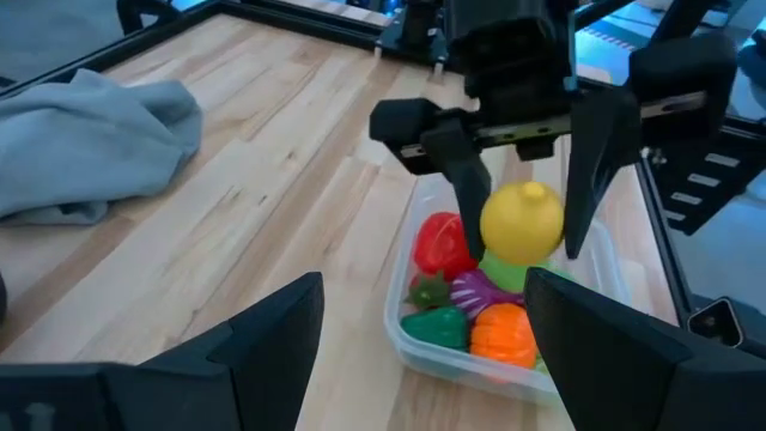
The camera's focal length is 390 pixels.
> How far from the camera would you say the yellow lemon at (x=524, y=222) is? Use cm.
Roughly 19.5 cm.
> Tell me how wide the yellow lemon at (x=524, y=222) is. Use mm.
Looks like 42 mm.
